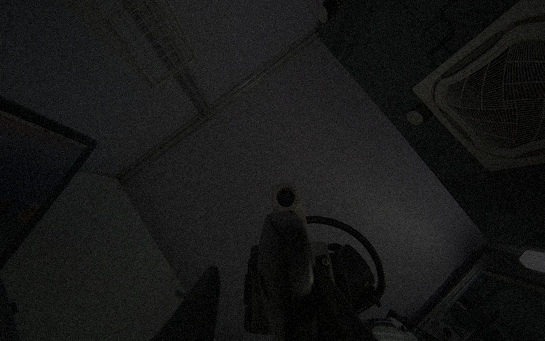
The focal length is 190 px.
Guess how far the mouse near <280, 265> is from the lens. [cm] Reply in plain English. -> The image puts the mouse near <280, 265> at a depth of 8.5 centimeters.
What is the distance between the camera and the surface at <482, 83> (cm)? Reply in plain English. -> Measured from the camera, the surface at <482, 83> is 129.5 centimeters away.
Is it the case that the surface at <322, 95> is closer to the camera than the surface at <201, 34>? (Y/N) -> N
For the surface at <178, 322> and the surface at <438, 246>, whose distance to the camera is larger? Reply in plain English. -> Comparing the surface at <178, 322> with the surface at <438, 246>, the object at greater depth is the surface at <438, 246>.
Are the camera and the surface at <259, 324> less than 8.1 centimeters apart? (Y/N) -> N
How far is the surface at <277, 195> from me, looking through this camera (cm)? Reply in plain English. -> The surface at <277, 195> has a depth from the camera of 24.3 centimeters.
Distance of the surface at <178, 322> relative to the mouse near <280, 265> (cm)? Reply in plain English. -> Straight-line distance, the mouse near <280, 265> to the surface at <178, 322>: 4.2 centimeters.
